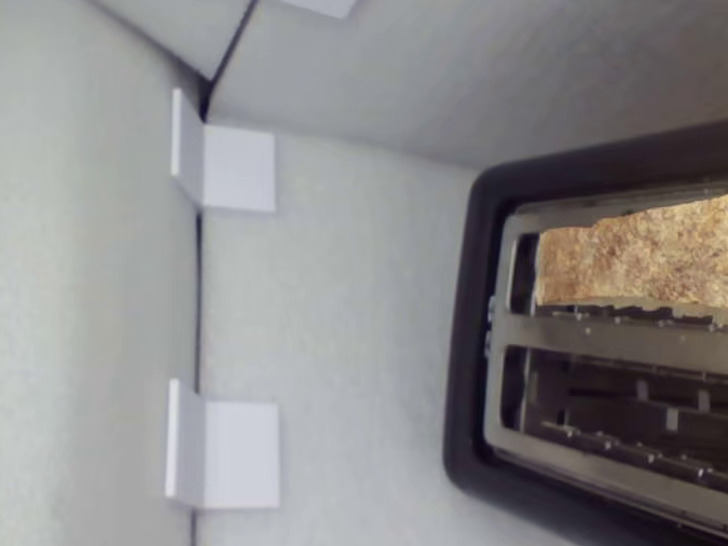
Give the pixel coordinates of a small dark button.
Not in view

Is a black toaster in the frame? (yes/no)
Yes

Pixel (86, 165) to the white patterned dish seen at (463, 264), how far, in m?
Not in this picture

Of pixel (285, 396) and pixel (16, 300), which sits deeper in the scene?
Pixel (285, 396)

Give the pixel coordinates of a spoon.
Can't see any spoon

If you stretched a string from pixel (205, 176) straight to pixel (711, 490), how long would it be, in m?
About 0.396 meters

